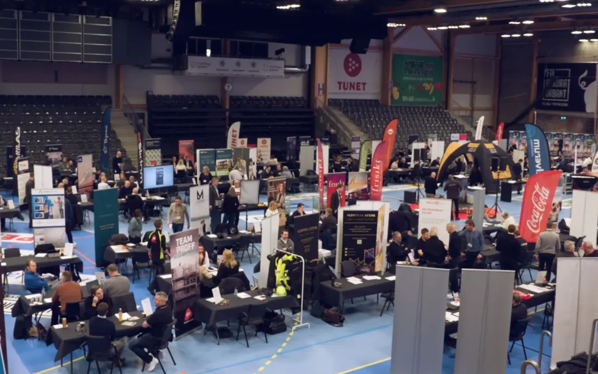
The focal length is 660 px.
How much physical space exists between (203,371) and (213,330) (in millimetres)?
1385

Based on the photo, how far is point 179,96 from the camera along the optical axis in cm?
2898

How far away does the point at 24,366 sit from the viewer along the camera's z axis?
31.0 ft

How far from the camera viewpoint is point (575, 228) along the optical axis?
1522cm

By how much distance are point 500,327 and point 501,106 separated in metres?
34.2

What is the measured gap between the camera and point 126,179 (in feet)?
69.5

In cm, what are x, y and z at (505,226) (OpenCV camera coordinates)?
(463, 90, 1479)

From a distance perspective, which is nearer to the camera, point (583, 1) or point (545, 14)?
point (583, 1)

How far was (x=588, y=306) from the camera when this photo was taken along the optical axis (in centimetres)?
950

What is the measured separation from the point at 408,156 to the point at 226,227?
1561 cm

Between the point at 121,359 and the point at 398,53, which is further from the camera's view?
the point at 398,53

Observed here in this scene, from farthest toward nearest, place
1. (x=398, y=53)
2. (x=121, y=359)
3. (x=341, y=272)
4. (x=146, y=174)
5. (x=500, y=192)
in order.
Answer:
1. (x=398, y=53)
2. (x=500, y=192)
3. (x=146, y=174)
4. (x=341, y=272)
5. (x=121, y=359)

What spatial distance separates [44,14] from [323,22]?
33.9 ft

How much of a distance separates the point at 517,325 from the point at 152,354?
211 inches

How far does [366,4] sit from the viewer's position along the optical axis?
1025 inches

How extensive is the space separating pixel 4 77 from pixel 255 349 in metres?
19.1

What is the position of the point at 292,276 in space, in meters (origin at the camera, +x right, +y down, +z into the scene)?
(-0.11, 1.50, 11.05)

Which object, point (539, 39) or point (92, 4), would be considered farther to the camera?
point (539, 39)

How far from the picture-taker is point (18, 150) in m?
19.8

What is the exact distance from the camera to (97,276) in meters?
10.2

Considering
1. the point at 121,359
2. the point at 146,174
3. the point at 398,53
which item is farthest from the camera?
the point at 398,53

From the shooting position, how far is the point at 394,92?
36.5 m

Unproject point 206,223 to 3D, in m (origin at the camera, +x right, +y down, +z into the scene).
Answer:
(-2.22, 0.88, 15.87)
